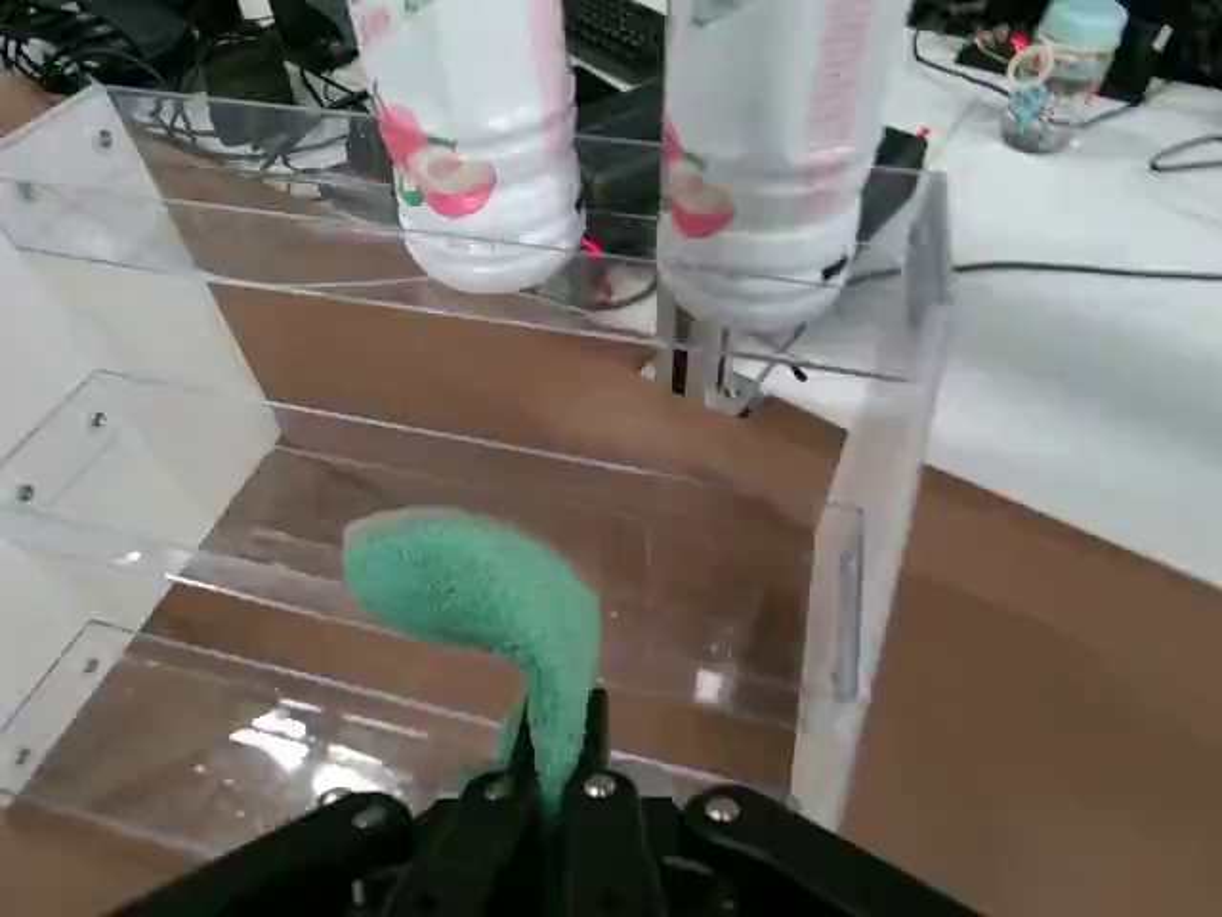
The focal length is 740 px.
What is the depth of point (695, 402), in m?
0.475
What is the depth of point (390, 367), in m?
0.510
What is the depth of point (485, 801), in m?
0.104
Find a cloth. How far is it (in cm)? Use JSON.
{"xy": [493, 612], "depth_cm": 14.2}
